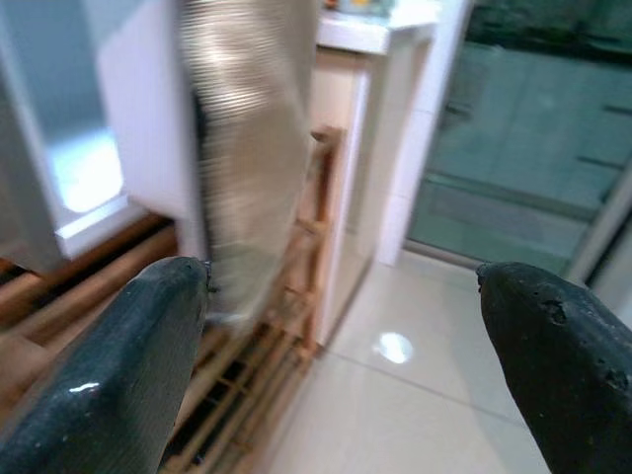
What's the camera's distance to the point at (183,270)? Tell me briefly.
The point at (183,270) sits 84 mm from the camera.
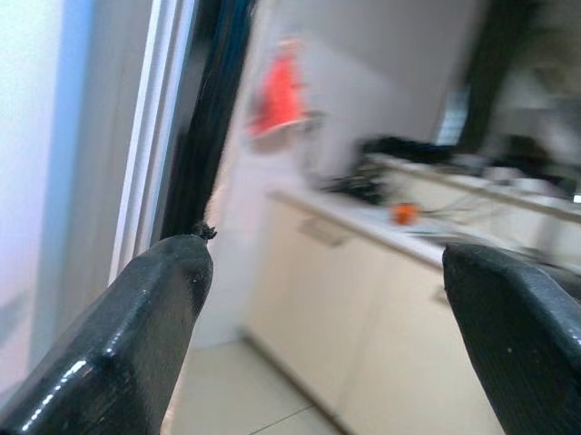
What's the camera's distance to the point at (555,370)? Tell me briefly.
The point at (555,370) sits 62 mm from the camera.
